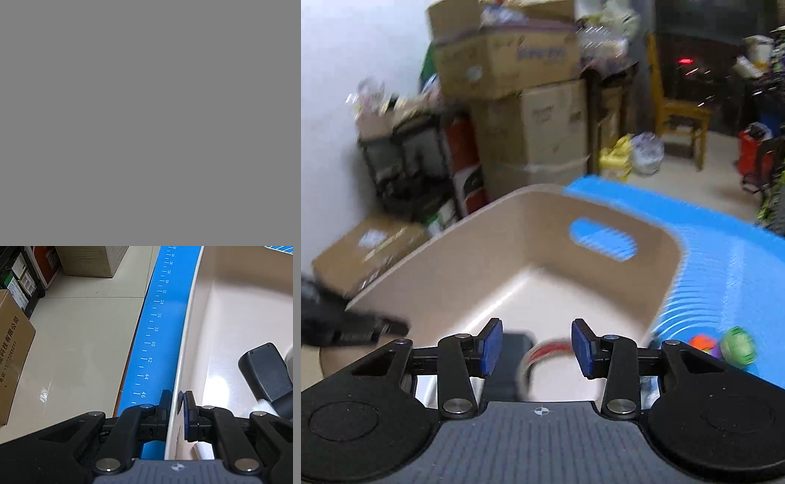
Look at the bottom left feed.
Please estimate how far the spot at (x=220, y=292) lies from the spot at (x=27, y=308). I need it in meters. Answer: I'd say 0.848 m.
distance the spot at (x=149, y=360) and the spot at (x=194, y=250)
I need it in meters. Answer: Looks like 0.197 m.
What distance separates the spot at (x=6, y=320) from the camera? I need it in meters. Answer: 0.668 m, roughly.
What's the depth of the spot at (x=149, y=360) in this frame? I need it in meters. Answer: It's roughly 0.243 m from the lens.
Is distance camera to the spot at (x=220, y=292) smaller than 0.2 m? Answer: no
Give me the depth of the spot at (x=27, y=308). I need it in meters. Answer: Around 0.873 m.
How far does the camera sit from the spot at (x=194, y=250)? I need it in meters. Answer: It's roughly 0.323 m from the lens.
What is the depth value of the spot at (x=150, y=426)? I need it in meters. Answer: Somewhere near 0.100 m.
